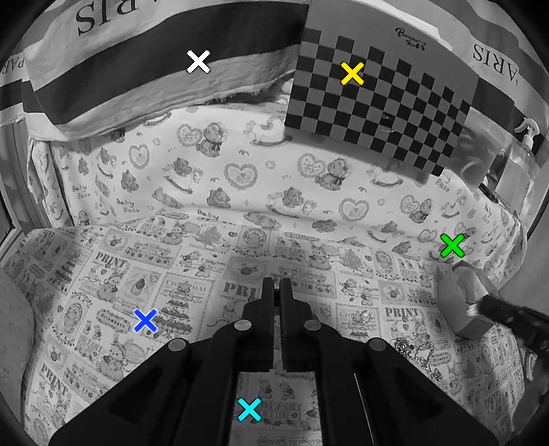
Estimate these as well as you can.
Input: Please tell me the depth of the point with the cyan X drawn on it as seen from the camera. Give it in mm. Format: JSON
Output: {"estimate_mm": 113}
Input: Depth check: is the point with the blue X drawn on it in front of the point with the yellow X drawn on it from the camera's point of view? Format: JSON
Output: {"estimate": false}
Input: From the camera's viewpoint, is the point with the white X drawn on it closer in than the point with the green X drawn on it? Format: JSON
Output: {"estimate": true}
